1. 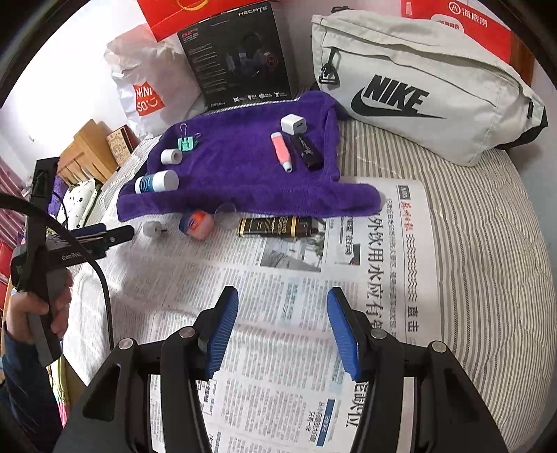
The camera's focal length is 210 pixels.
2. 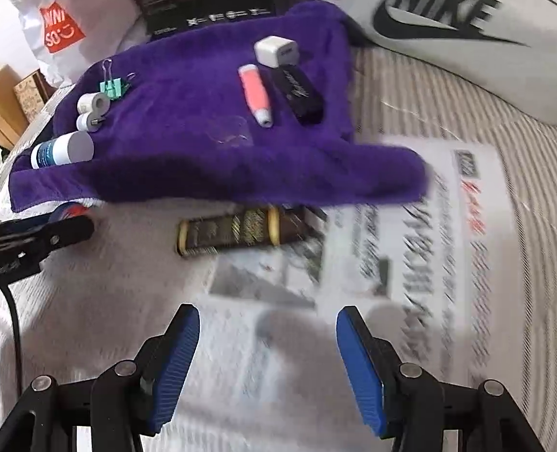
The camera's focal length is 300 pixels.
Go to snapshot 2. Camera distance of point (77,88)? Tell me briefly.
I'd estimate 0.293 meters.

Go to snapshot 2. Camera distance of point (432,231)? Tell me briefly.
Roughly 0.151 meters from the viewpoint.

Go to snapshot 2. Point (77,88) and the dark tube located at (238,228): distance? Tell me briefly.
Roughly 0.327 meters.

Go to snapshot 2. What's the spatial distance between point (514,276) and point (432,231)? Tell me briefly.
My estimate is 0.057 meters.

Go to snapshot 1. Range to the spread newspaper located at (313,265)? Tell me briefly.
0.201 meters, roughly.

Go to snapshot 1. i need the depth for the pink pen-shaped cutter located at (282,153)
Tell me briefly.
0.269 meters, roughly.

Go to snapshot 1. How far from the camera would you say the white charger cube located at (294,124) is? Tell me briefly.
0.284 meters, roughly.

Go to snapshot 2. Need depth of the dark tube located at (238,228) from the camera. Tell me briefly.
0.167 meters, roughly.

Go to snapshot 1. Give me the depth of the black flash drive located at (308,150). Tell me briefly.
That's 0.263 meters.

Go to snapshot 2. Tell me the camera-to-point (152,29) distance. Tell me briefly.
About 0.369 meters from the camera.

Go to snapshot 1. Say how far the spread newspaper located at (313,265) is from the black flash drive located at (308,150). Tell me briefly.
Looks like 0.151 meters.

